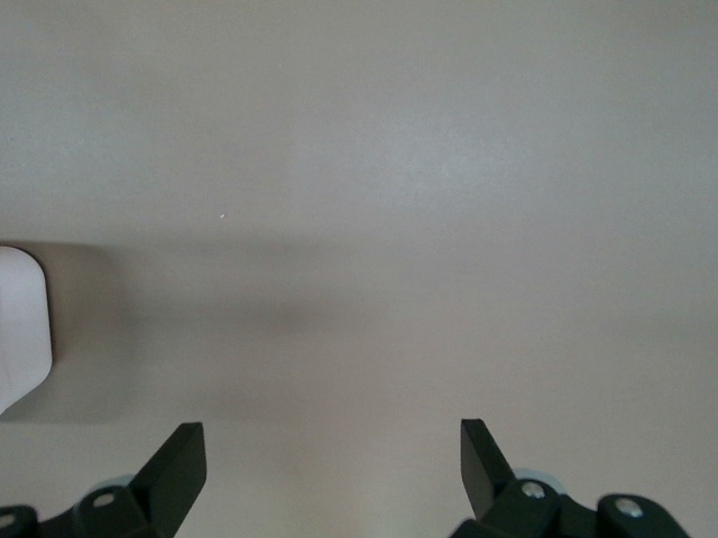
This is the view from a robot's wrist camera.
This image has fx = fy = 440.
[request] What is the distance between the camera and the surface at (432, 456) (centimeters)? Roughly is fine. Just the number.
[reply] 63
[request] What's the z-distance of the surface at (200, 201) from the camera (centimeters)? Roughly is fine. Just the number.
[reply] 56
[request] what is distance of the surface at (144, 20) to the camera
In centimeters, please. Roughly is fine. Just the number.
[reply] 52
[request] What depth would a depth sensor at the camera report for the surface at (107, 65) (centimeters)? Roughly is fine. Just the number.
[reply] 53
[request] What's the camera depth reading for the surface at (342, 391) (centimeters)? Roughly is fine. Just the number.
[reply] 61
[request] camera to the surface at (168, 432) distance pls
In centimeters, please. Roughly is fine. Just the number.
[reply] 61
